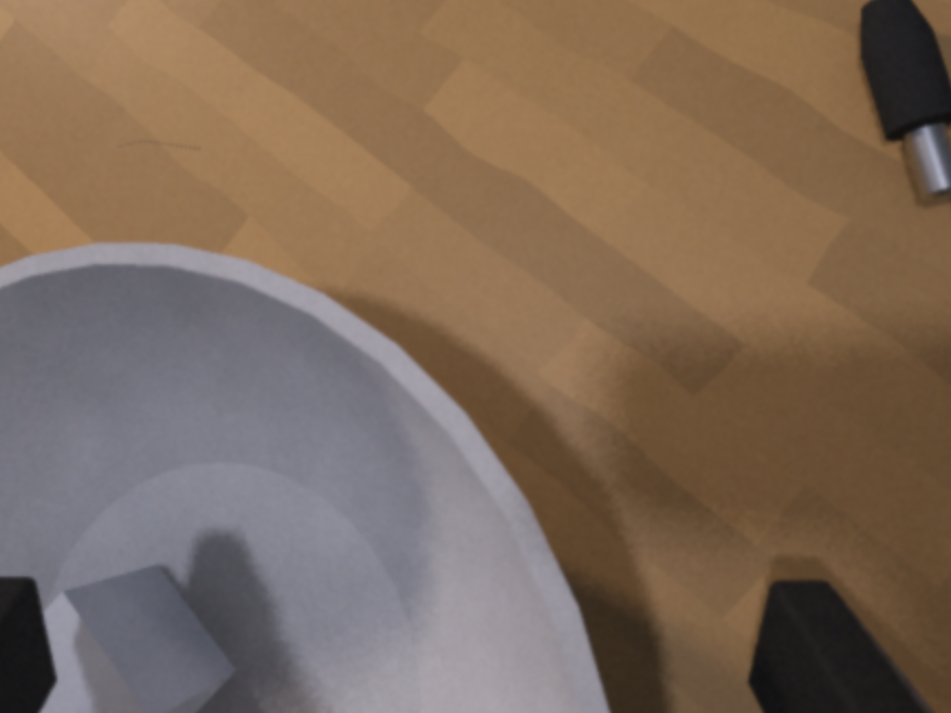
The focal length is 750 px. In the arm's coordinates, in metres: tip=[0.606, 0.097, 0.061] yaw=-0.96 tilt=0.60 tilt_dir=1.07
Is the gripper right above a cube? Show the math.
Cube: pixel (128, 654)
Going straight down, the gripper lands at: (440, 600)
Error right in the image ~ -0.045 m
Error up in the image ~ -0.008 m
Image right, in the arm's axes = (cos(yaw), sin(yaw)) = (cos(-0.96), sin(-0.96)) = (0.574, -0.819)
Image up, in the arm's axes = (-sin(yaw), cos(yaw)) = (0.819, 0.574)
Move = error right * image right + error up * image up = -0.045 * (0.574, -0.819) + (-0.008) * (0.819, 0.574) = (-0.032, 0.032) m
Goal = tip + move = (0.606, 0.097) + (-0.032, 0.032) = (0.574, 0.129) m
Distance to move = sqrt((-0.032)**2 + 0.032**2) = 0.045 m
Lined up (within 0.02 m)? 0.045 >= 0.02, so no
